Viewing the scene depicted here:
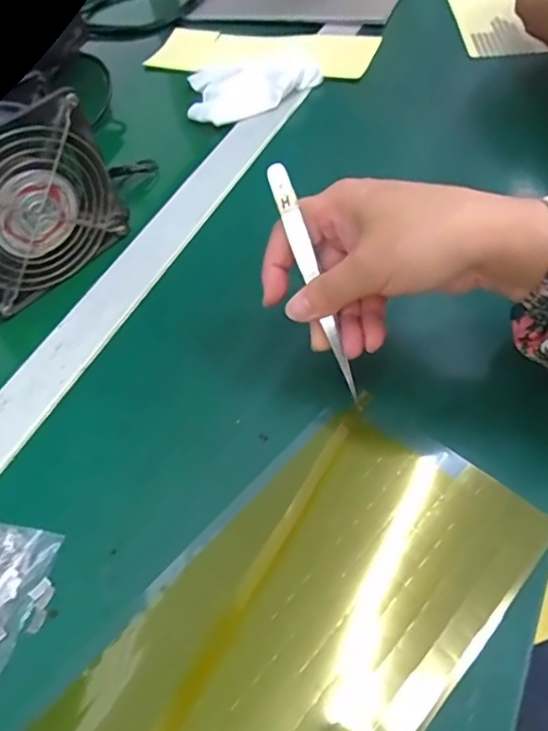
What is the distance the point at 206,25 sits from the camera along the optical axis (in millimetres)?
661

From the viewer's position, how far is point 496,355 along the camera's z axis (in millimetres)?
337

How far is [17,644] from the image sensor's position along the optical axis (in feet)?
0.870

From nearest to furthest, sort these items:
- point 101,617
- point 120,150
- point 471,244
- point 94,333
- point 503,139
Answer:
point 471,244 < point 101,617 < point 94,333 < point 503,139 < point 120,150

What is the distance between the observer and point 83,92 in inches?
26.53

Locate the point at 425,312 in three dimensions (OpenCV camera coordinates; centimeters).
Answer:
(9.4, -3.3, 35.0)

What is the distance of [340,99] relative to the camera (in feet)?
1.830

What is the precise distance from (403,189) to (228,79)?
0.353m

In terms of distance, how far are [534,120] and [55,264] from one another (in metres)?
0.418

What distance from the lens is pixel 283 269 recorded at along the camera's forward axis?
0.310 metres

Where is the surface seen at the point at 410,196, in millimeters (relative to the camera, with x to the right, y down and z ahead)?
(64, -80, 266)

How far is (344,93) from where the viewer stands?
1.819 feet

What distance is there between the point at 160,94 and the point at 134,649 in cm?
66.2

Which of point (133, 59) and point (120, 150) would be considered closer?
point (133, 59)

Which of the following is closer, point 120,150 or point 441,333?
point 441,333

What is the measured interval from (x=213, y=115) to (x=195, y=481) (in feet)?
1.178

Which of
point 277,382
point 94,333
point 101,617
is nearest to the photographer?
point 101,617

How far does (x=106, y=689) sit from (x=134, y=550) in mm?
64

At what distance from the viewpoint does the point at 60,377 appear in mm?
359

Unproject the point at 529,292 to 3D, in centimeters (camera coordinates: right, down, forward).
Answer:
(12.2, -3.5, 27.0)

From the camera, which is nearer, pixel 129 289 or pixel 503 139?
pixel 129 289

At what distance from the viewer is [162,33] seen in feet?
2.266

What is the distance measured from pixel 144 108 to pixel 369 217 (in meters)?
0.574
